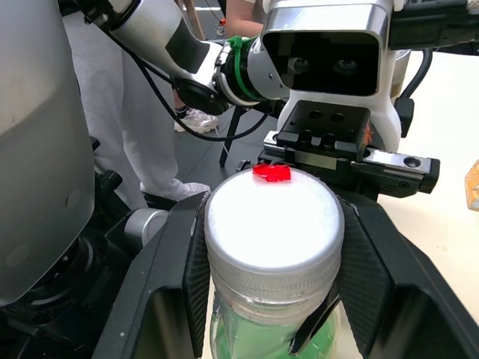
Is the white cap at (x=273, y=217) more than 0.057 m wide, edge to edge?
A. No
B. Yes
A
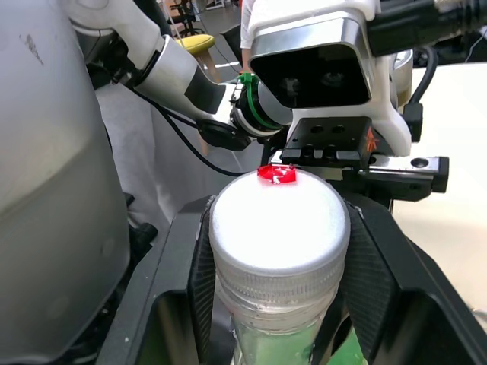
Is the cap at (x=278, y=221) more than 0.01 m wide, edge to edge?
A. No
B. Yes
B
